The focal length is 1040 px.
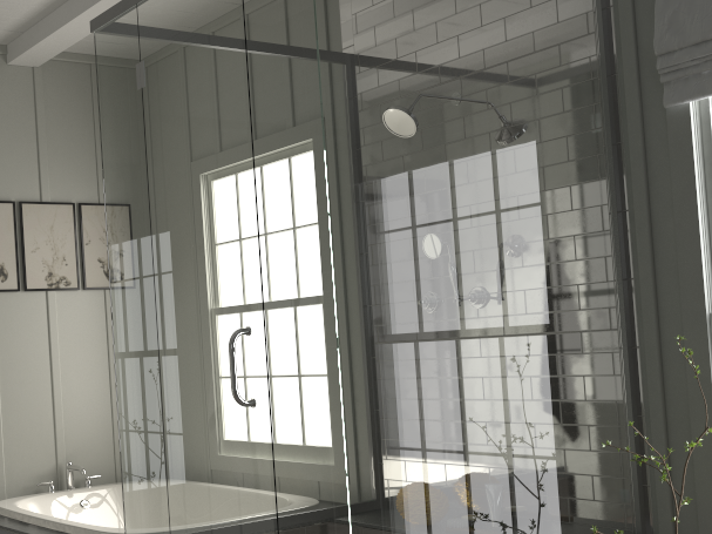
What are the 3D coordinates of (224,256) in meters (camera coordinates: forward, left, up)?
(3.04, 0.39, 0.03)

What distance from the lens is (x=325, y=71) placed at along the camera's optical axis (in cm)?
273

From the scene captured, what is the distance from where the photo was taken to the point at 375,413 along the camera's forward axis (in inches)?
107

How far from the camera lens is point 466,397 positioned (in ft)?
9.71

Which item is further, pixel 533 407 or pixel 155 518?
pixel 155 518

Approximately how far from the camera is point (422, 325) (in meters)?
2.87

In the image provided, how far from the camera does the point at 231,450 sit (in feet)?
9.93

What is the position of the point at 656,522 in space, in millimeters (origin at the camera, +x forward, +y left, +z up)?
(3387, -927, -802)

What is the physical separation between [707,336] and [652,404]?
28cm

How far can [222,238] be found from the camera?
10.0 feet

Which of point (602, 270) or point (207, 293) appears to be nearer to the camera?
point (207, 293)

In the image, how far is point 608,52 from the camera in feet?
11.5

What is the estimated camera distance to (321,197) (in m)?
2.71

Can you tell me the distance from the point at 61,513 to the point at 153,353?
1917 mm

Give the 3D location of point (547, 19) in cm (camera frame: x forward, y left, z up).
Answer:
(335, -58, 76)

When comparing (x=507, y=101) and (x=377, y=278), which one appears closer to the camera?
(x=377, y=278)

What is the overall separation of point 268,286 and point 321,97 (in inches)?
21.4

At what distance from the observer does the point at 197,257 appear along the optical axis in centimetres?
315

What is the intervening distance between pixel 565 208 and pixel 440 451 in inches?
35.9

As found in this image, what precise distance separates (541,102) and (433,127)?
0.48 meters

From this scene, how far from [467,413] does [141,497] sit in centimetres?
119

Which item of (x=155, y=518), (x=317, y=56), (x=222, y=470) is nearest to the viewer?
(x=317, y=56)

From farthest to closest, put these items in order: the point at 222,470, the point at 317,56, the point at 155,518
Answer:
the point at 155,518 > the point at 222,470 > the point at 317,56
